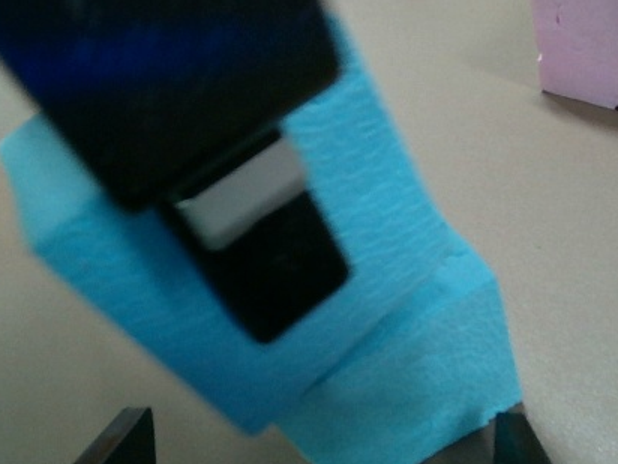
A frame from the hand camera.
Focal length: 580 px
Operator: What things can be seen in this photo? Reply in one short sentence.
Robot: There is a blue crinkled sheet-like piece, a blurry black object with a grey band, part of a pinkish-purple block, and dark gripper tips on a pale surface.
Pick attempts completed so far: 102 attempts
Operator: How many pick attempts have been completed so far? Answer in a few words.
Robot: 102 attempts
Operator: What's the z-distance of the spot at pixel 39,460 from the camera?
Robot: 23 cm
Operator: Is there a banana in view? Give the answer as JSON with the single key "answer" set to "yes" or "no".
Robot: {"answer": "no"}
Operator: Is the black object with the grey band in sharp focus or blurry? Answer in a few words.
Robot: It is blurry
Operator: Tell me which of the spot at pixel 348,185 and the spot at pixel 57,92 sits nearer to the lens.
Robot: the spot at pixel 57,92
